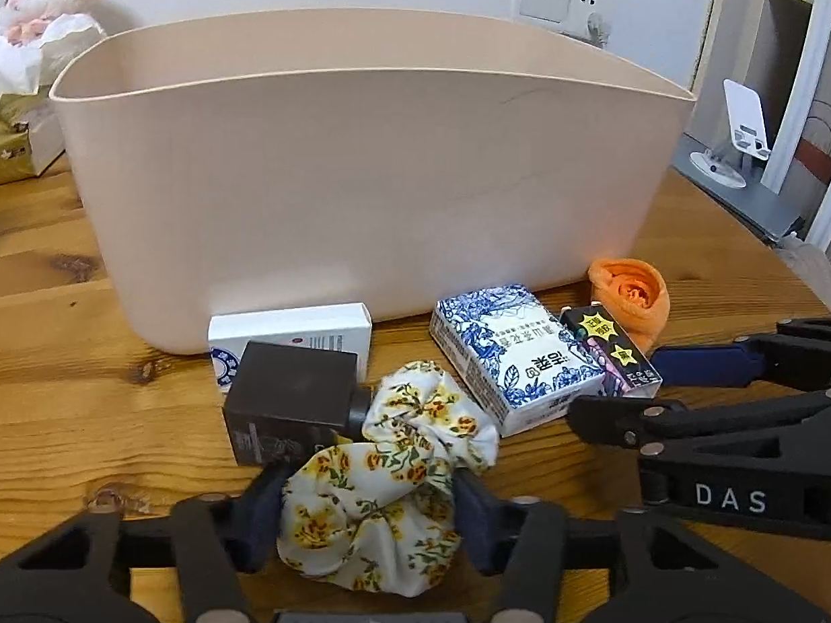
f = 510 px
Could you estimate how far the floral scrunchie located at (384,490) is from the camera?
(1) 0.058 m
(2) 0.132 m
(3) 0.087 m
2
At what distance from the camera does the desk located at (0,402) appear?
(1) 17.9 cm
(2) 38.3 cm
1
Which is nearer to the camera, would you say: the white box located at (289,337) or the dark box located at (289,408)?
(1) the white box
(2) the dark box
2
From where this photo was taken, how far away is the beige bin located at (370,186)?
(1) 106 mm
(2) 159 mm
2
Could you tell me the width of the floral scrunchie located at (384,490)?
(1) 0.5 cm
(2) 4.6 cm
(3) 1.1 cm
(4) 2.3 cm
2
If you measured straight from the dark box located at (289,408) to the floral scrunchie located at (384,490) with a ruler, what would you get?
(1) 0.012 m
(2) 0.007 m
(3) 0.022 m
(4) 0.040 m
4
